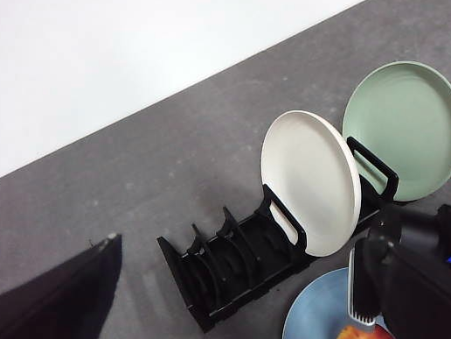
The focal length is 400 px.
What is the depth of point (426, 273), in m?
0.099
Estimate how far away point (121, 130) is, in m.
0.847
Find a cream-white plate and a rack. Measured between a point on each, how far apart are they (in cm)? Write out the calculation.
Cream-white plate: pixel (308, 181), depth ≈ 55.9 cm
Rack: pixel (221, 278), depth ≈ 54.9 cm
Offset in the image plane ≈ 18.1 cm
Depth offset = 55.9 - 54.9 = 1.0 cm
Straight-line distance = sqrt(offset in the image plane^2 + depth offset^2) = sqrt(18.1^2 + 1.0^2) = 18.1 cm
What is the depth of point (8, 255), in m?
0.675
